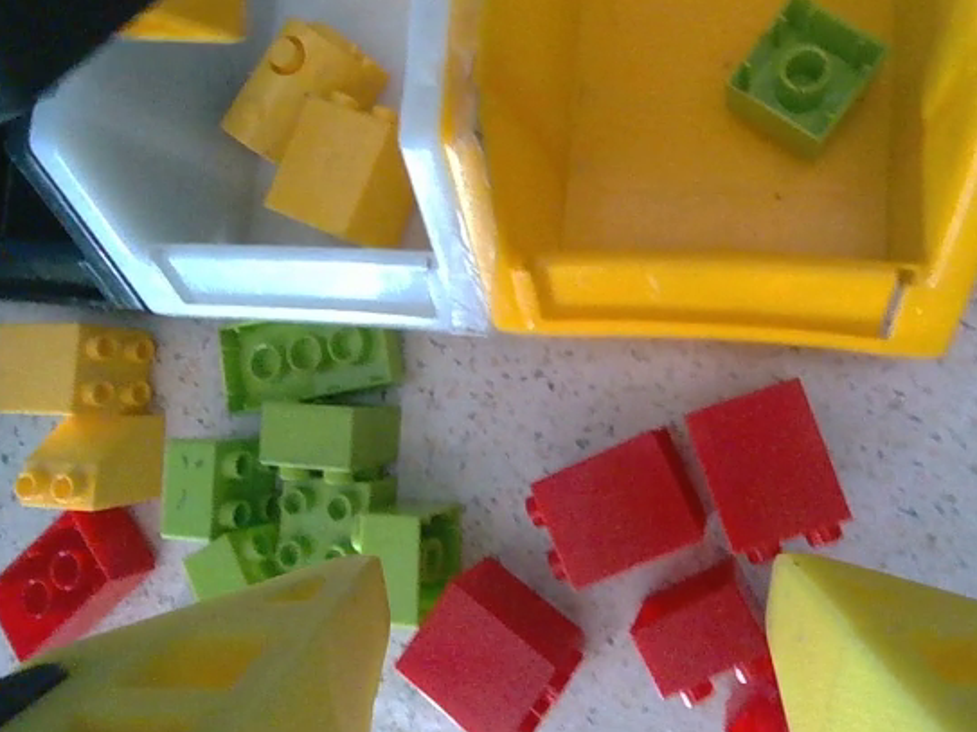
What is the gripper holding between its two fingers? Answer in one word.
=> Nothing
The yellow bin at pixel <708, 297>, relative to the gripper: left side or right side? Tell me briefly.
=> Right, as far as I can tell.
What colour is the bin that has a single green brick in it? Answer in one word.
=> Yellow
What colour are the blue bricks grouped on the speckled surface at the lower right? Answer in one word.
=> Red
